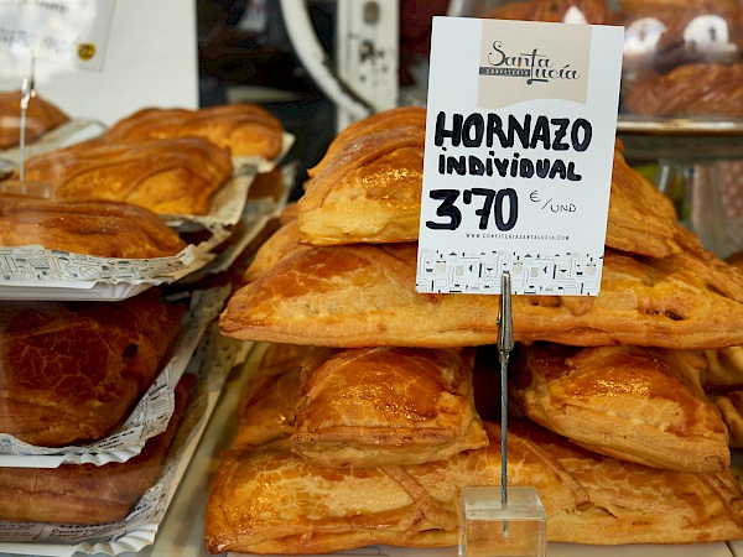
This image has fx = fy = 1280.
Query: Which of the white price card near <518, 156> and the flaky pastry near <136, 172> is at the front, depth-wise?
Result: The white price card
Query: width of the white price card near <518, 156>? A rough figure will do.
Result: About 67 mm
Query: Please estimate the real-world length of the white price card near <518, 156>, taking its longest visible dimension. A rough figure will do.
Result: About 100 mm
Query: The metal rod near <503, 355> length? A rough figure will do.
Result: About 99 mm
